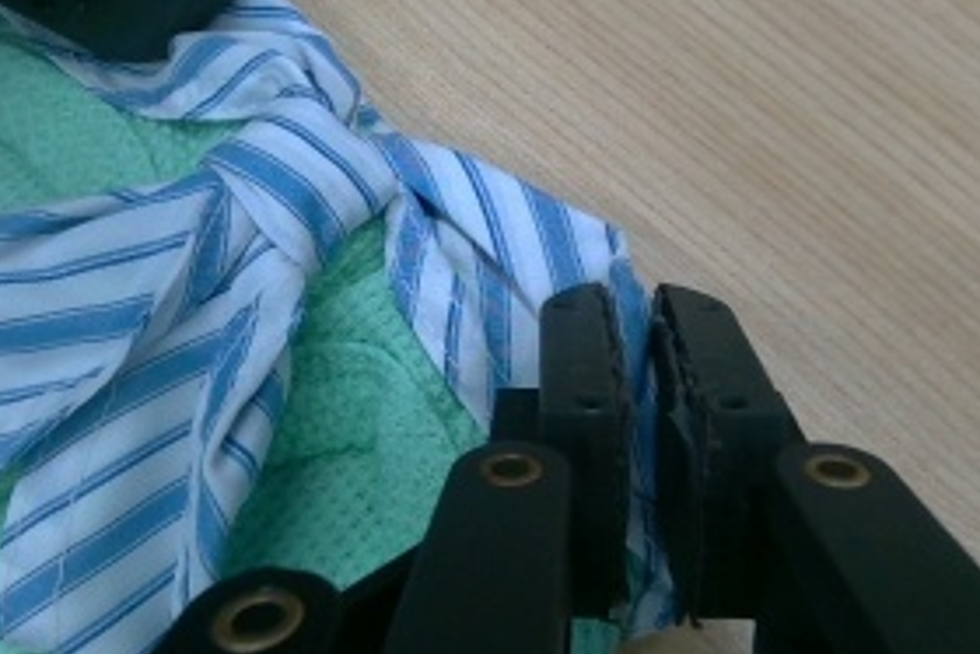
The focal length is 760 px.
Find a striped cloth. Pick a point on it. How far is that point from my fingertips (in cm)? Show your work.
Where the fingertips would meet: at (626, 344), depth: about 11.2 cm
Striped cloth: at (57, 344), depth: about 9.3 cm
Forward = object depth - fingertip depth = 9.3 - 11.2 = -1.9 cm
Right of the fingertips: about -7.2 cm
Down from the fingertips: about -0.1 cm
Distance = sqrt(forward^2 + right^2 + down^2) = sqrt((-1.9)^2 + (-7.2)^2 + (-0.1)^2) = 7.4 cm
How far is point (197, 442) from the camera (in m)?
0.096
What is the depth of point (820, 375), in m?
0.115
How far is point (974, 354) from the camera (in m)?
0.116
